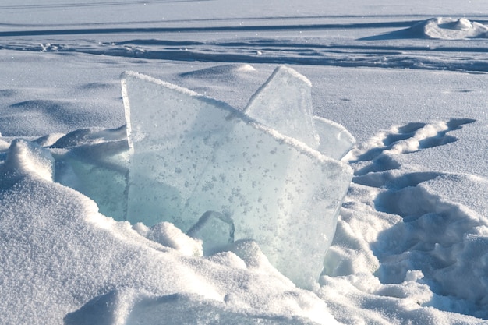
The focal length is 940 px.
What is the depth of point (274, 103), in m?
2.54
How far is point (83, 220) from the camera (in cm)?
222.5
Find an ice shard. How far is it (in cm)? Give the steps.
Pixel: (231, 175)
Endpoints: (126, 116), (334, 233)
Size in pixels = sqrt((334 - 126)**2 + (233 - 116)**2) = 239 px
Physical size ~ 62.0 cm
Depth = focal length * physical size / size in pixels = 940 * 62.0 / 239 = 243.8 cm
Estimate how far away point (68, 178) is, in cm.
252.8
